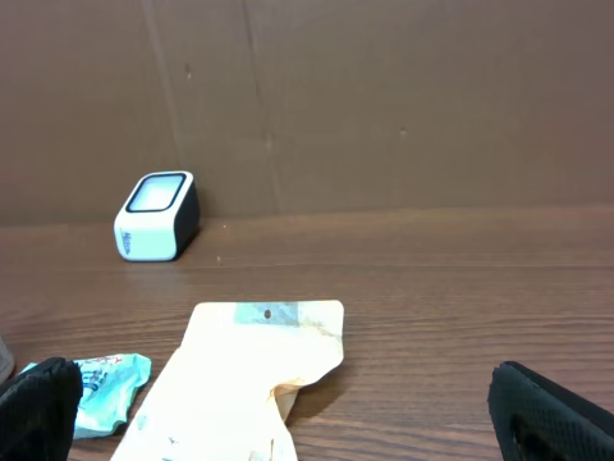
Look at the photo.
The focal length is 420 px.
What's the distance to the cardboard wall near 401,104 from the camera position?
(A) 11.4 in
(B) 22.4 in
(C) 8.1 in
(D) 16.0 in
B
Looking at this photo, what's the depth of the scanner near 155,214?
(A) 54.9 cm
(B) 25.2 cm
A
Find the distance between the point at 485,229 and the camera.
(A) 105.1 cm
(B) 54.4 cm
B
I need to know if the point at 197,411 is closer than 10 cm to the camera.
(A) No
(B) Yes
A
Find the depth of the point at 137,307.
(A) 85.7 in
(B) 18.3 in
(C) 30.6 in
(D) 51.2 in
B
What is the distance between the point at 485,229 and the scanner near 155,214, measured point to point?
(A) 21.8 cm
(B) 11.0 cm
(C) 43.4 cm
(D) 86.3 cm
C
